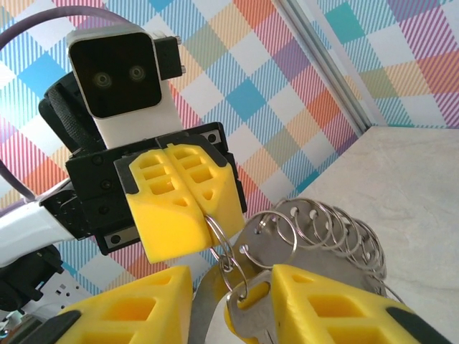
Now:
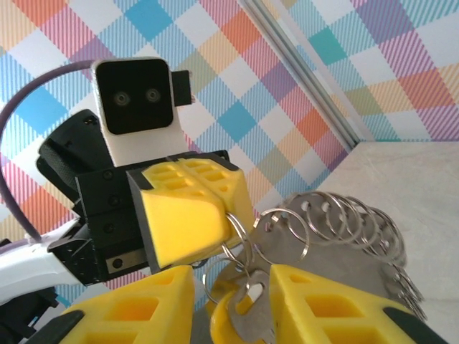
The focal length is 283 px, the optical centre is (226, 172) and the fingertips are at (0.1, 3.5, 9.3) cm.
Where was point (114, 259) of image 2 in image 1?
[112, 235]
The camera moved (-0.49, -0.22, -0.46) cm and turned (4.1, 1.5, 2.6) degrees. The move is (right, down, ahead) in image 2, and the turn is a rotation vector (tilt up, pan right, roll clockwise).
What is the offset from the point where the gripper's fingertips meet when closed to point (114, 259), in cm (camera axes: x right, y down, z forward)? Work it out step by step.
In image 1: (112, 235)
Lens distortion: small
Without the rotation = (112, 235) rotated by (-4.1, -1.5, -2.6) degrees = (105, 263)
Disparity in x = 105 - 114 = -9 px, too small to triangulate
Estimated depth ≈ 17.0 cm
Right of the camera = (x - centre x) × depth / focal length = (114 - 226) × 17.0 / 283 = -6.7 cm
Down from the camera = (y - centre y) × depth / focal length = (259 - 172) × 17.0 / 283 = 5.2 cm
Offset = (right, down, depth) - fingertips = (-6.7, 5.2, 17.0) - (0.1, 3.5, 9.3) = (-6.8, 1.7, 7.7) cm
Between the fingers? no
